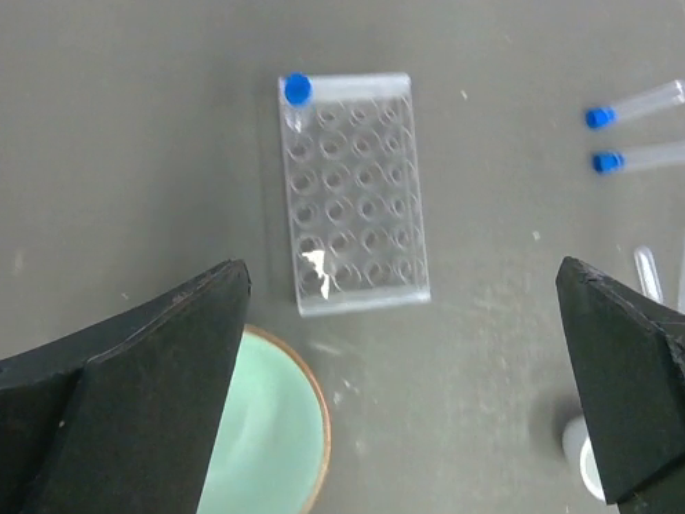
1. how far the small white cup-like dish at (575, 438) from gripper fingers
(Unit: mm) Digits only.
257
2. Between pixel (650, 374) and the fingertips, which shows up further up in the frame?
the fingertips
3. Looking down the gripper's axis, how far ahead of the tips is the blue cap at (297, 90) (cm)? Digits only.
12
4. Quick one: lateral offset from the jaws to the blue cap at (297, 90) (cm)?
5 to the left
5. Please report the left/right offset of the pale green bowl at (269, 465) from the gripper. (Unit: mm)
71 to the left
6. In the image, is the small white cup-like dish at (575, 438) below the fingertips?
yes
